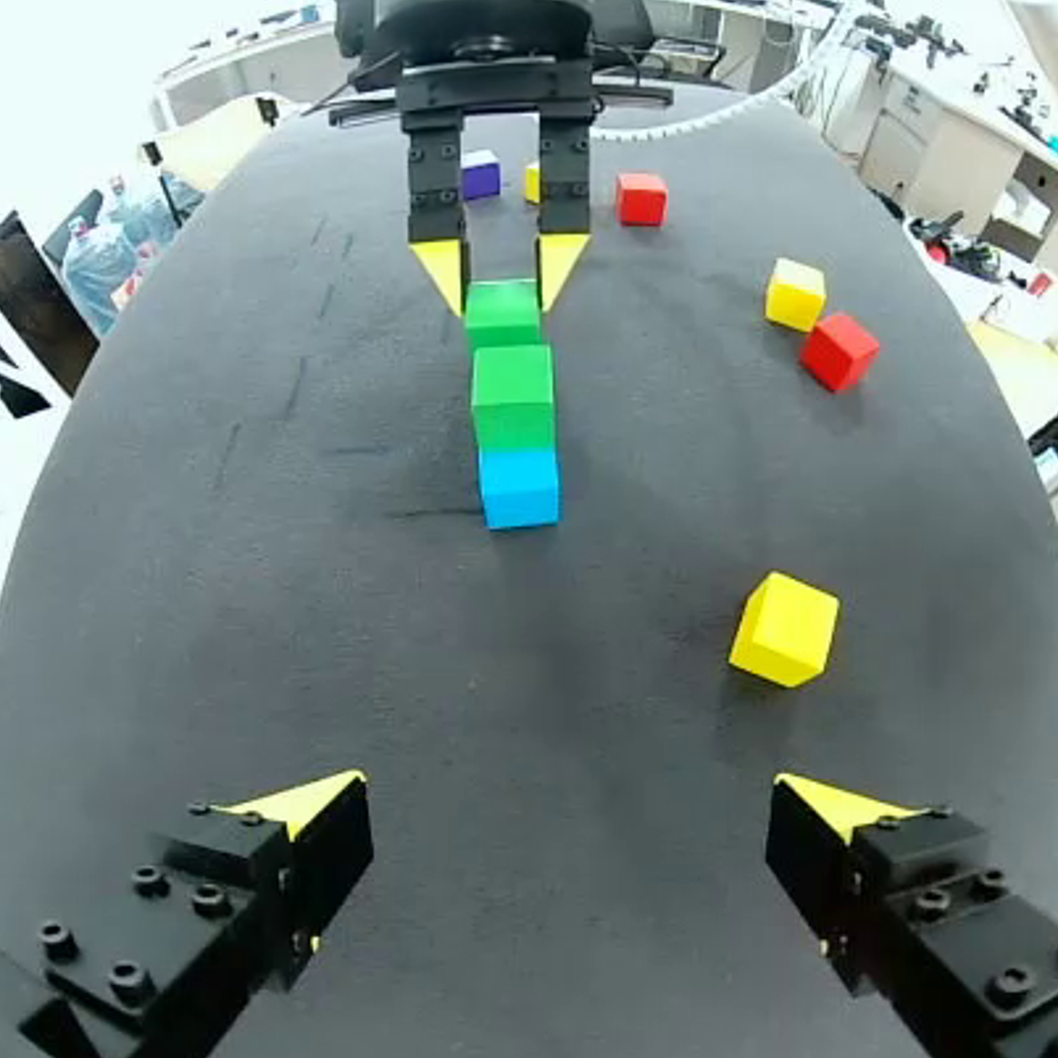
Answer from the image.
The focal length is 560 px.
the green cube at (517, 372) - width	29 mm
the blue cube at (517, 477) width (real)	30 mm
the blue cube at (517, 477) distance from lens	212 mm
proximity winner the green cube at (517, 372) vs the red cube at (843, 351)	the green cube
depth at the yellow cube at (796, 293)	272 mm
